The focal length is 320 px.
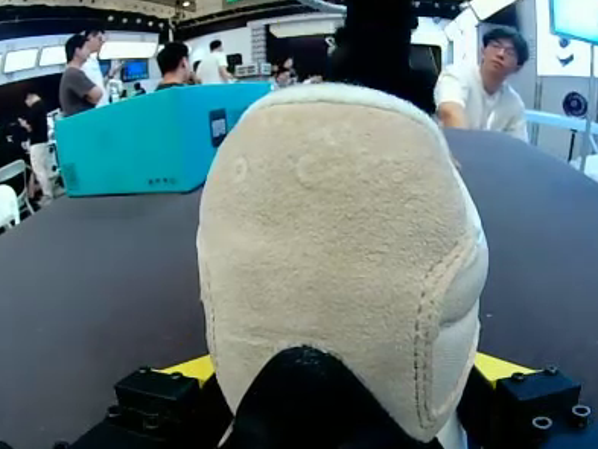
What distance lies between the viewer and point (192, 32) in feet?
21.327

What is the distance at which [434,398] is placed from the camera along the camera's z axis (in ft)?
0.189

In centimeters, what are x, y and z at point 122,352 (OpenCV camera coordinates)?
(-10.5, 7.1, 15.6)

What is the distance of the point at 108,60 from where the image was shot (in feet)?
17.534

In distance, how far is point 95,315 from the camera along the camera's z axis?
0.613ft

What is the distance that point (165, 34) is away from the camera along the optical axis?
6569 mm

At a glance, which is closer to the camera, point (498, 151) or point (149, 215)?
point (149, 215)

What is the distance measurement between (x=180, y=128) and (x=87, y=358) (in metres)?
0.309

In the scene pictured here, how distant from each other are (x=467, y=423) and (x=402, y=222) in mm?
66

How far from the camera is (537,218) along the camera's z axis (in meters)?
0.267

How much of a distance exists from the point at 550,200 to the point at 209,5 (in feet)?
26.891

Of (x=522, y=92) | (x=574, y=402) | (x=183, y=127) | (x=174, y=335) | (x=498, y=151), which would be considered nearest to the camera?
(x=574, y=402)

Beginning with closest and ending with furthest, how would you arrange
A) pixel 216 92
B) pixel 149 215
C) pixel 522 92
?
1. pixel 149 215
2. pixel 216 92
3. pixel 522 92

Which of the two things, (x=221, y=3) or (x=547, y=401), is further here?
(x=221, y=3)

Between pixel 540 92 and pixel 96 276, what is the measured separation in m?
5.352

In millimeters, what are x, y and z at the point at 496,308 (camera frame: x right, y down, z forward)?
(117, 51, 162)

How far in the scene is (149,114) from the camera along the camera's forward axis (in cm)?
37.7

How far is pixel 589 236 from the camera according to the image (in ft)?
0.725

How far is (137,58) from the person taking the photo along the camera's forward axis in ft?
20.164

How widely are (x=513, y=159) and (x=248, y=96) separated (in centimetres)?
51.9

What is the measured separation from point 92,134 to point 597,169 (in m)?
2.145

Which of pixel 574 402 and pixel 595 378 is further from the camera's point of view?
pixel 595 378

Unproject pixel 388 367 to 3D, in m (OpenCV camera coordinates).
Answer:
(0.016, 0.027, 0.055)
